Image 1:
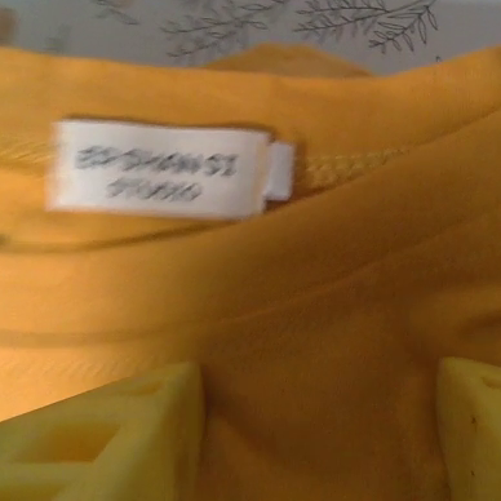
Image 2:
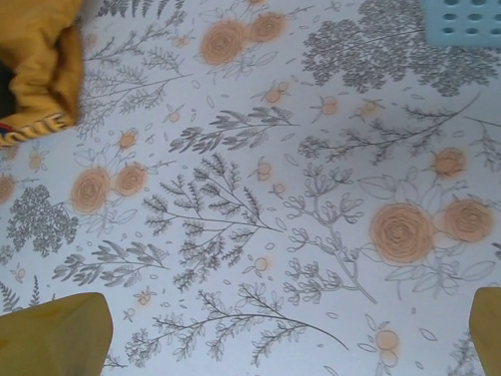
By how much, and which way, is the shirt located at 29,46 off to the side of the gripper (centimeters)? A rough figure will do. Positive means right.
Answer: -23
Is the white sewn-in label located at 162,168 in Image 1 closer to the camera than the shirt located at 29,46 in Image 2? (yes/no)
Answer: yes
